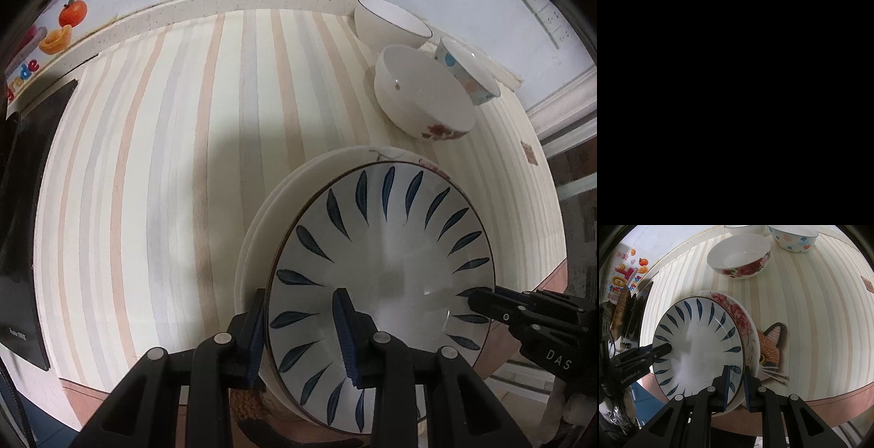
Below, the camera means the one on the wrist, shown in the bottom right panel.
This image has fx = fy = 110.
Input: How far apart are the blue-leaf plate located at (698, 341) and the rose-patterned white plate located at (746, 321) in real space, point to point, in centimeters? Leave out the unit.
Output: 8.0
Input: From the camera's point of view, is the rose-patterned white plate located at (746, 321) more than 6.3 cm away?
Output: yes
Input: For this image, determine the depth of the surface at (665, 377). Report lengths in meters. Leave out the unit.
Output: 0.154
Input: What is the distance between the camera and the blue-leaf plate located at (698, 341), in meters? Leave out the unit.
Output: 0.154
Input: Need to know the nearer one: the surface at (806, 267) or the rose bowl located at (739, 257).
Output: surface at (806, 267)
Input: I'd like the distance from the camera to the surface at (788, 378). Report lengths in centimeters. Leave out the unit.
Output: 13.8
